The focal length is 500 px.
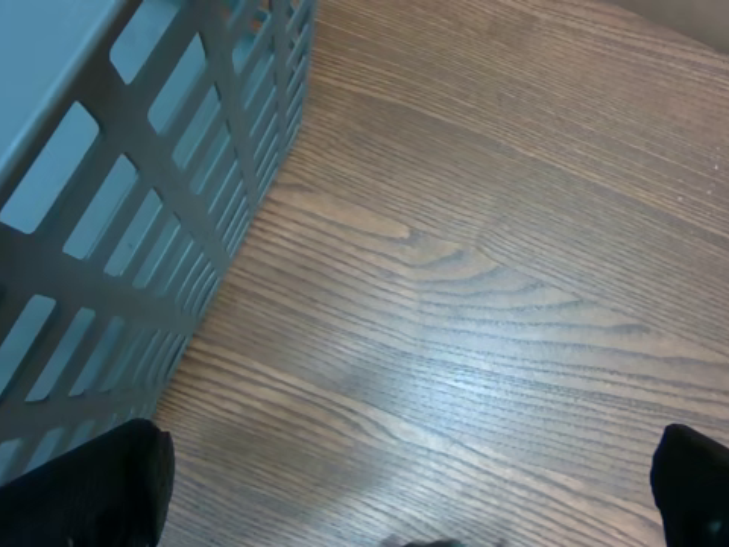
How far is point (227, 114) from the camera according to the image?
6.61 inches

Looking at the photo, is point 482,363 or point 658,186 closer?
point 482,363

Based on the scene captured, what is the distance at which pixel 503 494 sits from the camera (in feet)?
1.02

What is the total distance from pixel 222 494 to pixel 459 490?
0.15 m

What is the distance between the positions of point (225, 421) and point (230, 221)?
5.39 inches

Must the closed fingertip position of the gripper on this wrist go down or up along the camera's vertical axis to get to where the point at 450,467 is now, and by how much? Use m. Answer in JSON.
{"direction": "down", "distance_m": 0.091}

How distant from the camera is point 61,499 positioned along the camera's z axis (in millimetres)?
71

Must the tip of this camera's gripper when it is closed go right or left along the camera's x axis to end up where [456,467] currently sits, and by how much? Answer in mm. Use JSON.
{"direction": "right", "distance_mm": 53}

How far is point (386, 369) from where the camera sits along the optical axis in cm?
32.4

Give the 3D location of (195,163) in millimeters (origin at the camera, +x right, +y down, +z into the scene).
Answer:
(-51, -34, 155)

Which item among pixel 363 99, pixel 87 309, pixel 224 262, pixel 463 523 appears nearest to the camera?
pixel 87 309

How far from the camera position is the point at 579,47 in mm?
389

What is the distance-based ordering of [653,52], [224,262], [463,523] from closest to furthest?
[224,262] < [463,523] < [653,52]

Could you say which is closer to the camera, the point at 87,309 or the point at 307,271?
the point at 87,309

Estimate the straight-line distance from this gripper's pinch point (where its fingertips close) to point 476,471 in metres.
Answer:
0.25

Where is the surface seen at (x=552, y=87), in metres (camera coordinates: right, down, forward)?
(0.148, -0.147, 0.379)

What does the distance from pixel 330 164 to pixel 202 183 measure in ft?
0.61

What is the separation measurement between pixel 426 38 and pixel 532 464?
1.052ft

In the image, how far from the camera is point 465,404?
1.057 ft

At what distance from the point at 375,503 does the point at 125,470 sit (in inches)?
9.91

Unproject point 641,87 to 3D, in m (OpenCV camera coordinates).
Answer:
(0.226, -0.152, 0.385)

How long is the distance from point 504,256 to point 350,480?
0.600 feet

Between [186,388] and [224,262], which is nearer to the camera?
[224,262]

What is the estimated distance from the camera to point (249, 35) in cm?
15.6

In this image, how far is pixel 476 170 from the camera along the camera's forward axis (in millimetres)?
359

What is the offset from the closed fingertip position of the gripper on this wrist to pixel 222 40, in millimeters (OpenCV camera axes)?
(-45, -98, 43)

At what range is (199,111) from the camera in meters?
0.14
